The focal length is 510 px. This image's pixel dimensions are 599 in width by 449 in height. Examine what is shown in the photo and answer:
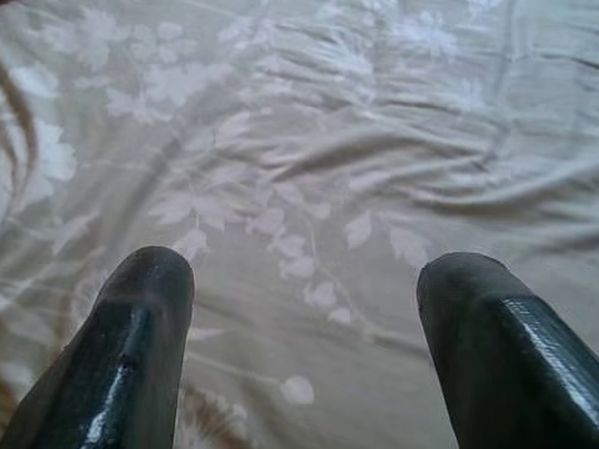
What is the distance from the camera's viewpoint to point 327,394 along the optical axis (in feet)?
1.11

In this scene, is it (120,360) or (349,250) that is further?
(349,250)

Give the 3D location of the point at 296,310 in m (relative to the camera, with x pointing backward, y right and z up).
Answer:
(-0.374, -0.003, -0.063)

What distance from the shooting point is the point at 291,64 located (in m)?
0.54

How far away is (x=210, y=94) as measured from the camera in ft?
1.65

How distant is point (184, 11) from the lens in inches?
22.82

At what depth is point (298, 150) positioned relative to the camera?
1.541 feet

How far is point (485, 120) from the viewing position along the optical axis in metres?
0.52

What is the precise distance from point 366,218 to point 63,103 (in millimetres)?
302

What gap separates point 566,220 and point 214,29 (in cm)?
40.4

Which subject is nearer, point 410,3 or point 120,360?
point 120,360

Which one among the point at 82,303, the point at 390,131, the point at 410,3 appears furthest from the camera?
the point at 410,3

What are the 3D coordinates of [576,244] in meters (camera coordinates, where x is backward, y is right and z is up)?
(-0.435, 0.230, -0.017)

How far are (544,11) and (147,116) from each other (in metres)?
0.50

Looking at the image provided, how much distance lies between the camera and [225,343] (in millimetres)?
353

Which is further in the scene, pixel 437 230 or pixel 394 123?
pixel 394 123

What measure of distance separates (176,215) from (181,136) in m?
0.09

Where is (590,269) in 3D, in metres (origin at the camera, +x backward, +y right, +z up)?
(-0.421, 0.234, -0.037)

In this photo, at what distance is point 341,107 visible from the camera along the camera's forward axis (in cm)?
51.2

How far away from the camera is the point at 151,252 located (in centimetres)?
9.8

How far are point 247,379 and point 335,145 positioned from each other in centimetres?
23.6

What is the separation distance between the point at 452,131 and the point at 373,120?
0.08 metres

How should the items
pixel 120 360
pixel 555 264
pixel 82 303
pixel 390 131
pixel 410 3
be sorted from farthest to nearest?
pixel 410 3, pixel 390 131, pixel 555 264, pixel 82 303, pixel 120 360
